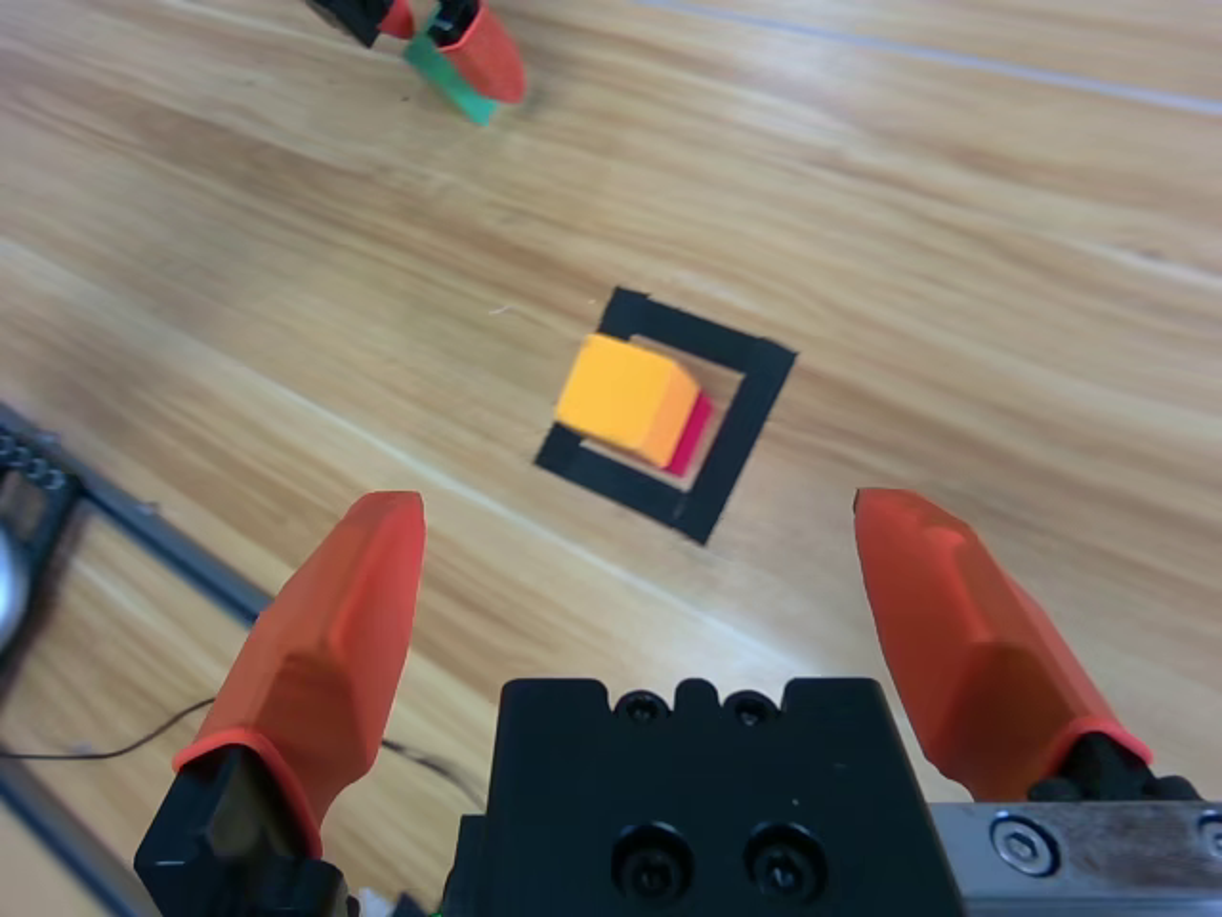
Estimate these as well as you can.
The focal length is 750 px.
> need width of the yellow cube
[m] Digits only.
0.053
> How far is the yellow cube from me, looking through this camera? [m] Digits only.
0.291
